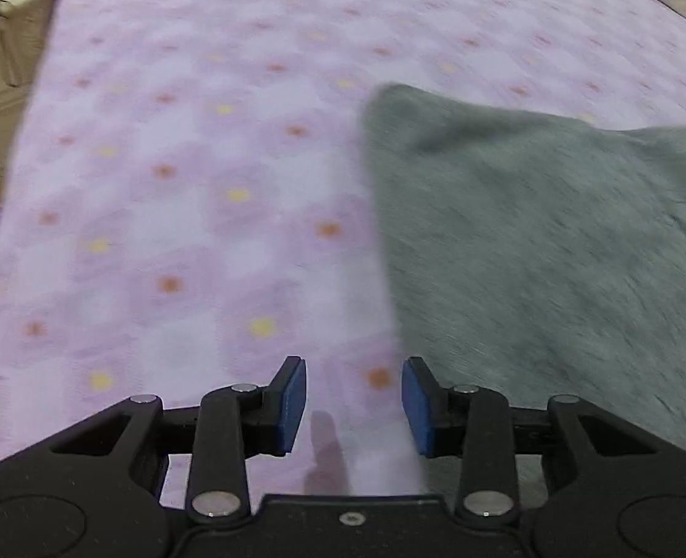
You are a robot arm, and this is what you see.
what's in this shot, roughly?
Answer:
A two-fingered gripper is over a purple and white checked surface with small orange and yellow squares, with a piece of grey-green fabric lying on the right.
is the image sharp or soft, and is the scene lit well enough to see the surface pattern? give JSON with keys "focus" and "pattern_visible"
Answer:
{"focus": "soft", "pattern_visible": true}
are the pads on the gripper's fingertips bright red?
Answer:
No, they're blue.
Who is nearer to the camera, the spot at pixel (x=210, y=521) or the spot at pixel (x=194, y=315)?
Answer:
The spot at pixel (x=210, y=521)
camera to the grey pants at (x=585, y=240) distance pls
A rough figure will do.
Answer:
198 mm
